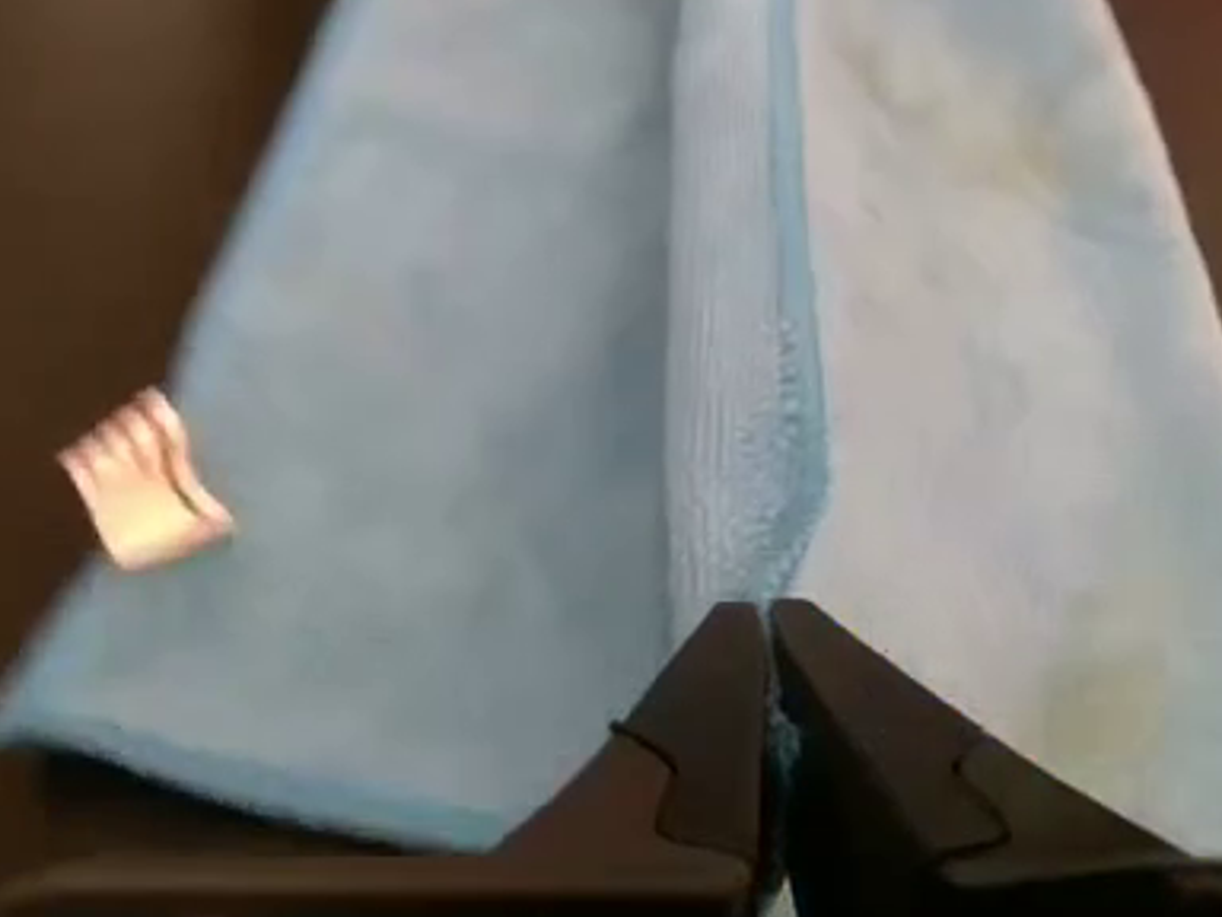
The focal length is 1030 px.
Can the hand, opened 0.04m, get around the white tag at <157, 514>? Yes
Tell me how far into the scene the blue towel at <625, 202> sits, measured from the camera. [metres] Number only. 0.216
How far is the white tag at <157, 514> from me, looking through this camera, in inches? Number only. 6.3
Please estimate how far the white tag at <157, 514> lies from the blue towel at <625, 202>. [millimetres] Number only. 110
